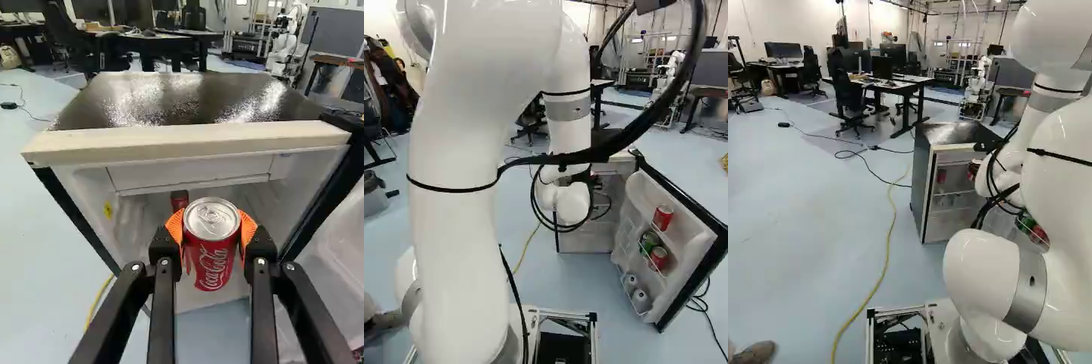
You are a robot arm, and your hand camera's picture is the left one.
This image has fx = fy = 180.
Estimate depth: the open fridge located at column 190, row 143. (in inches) 9.2
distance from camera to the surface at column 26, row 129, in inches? 84.8
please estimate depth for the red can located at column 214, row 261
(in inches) 6.0
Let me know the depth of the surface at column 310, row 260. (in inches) 11.9
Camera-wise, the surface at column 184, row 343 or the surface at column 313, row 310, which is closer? surface at column 313, row 310
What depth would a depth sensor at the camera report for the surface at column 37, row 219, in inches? 47.4
